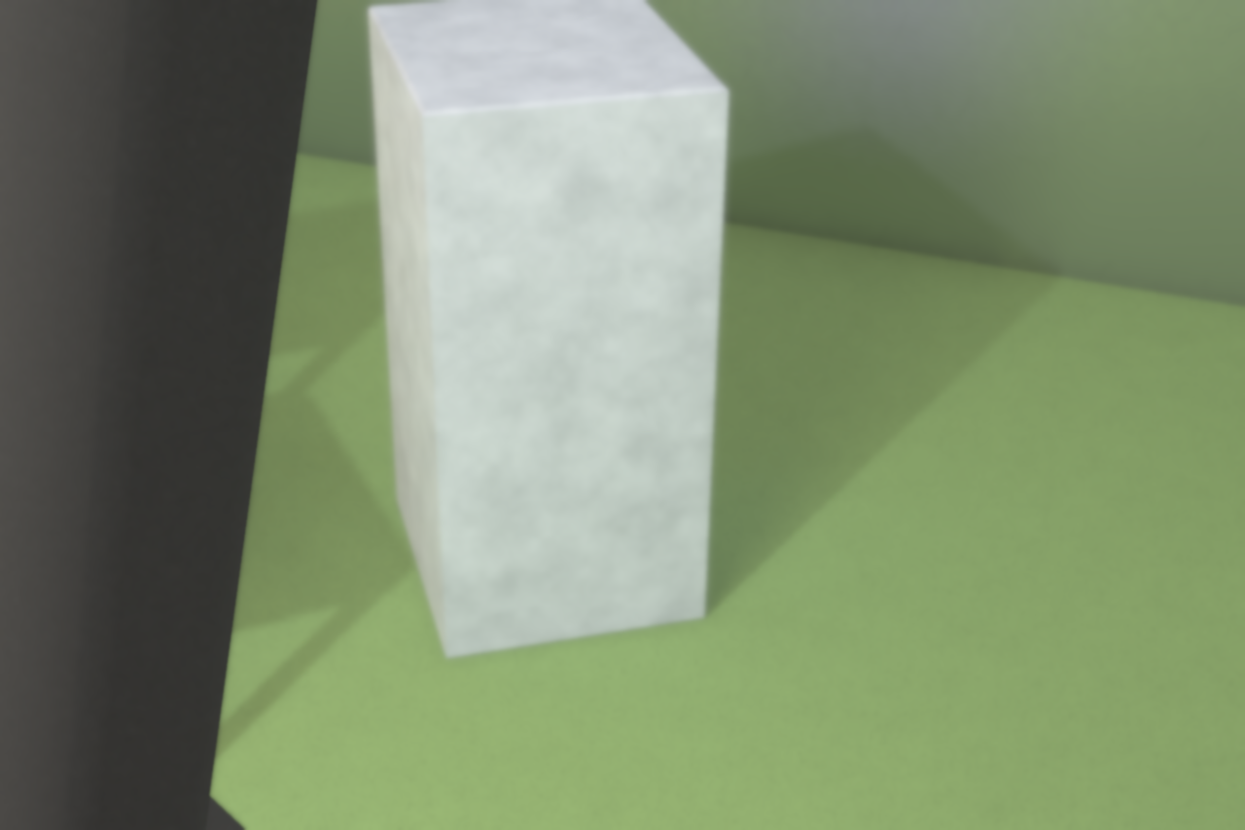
Query: Which of the two, the point at x=176, y=407 or the point at x=620, y=426, is further from the camera?
Result: point at x=620, y=426
Query: How far does the camera sit from the point at x=262, y=448? In metres, please. Roughly is fine. Number only.
Result: 2.5
Query: Along the viewing direction, how far away is the point at x=284, y=472? In metres, please. Roughly is fine. Number only.
Result: 2.4
Query: Which is farther out, the point at x=157, y=71 or the point at x=963, y=207?
Result: point at x=963, y=207
Query: Q: distance between the point at x=963, y=207 and the point at x=620, y=426? In metres, please. Roughly is fine. Number only.
Result: 1.2
Query: From the camera, how far is the point at x=354, y=325? In metres, please. Roughly is fine. Number only.
Result: 2.8
